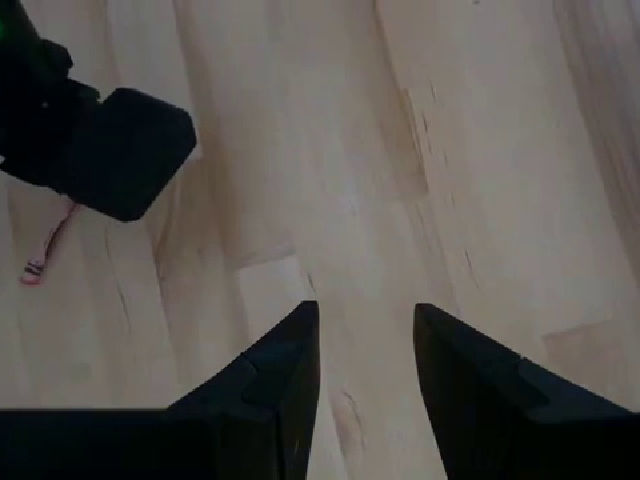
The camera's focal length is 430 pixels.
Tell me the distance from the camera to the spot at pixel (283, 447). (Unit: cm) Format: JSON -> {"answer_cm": 6.4}
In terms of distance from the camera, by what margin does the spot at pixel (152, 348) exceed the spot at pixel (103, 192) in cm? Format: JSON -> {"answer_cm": 7.5}
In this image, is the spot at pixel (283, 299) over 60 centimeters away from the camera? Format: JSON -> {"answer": false}
